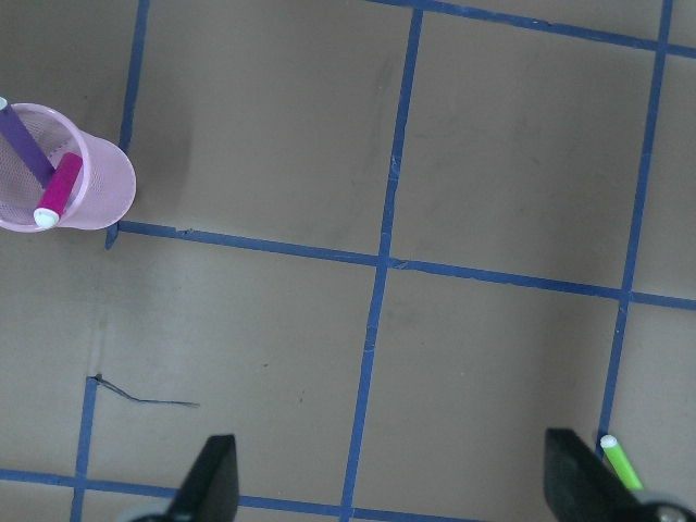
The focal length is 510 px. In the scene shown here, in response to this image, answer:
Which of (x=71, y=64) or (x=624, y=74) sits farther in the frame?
(x=624, y=74)

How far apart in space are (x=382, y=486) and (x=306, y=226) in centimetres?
25.6

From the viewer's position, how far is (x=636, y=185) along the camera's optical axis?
0.48m

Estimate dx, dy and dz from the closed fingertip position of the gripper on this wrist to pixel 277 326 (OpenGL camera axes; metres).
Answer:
(-0.079, -0.003, -0.308)

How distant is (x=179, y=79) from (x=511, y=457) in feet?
1.54

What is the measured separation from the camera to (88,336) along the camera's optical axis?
0.46 meters

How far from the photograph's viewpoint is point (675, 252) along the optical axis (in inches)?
19.26

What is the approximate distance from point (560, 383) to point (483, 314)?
0.10 metres

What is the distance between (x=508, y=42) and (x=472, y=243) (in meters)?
0.19

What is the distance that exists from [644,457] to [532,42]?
41.6 cm

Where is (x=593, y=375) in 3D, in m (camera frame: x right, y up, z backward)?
(0.235, -0.111, -0.489)

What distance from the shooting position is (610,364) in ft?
1.61

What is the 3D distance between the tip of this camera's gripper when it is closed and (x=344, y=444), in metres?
0.34

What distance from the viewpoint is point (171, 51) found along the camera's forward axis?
45.2 cm

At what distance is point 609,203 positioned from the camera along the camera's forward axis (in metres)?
0.48

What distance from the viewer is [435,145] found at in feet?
1.54

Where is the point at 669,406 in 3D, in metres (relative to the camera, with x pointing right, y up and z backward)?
(0.314, -0.143, -0.495)

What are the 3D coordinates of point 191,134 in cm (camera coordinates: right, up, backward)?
(-14.3, 11.4, -45.6)

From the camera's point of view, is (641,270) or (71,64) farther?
(641,270)

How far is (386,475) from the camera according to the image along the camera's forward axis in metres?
0.48

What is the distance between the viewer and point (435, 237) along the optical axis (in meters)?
0.47

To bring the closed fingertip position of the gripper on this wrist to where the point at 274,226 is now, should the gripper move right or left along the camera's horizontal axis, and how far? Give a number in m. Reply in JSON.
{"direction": "left", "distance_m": 0.081}

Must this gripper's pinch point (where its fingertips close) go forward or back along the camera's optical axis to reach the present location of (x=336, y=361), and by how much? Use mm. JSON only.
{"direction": "forward", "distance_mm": 313}

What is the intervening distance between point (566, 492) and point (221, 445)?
3.61 inches
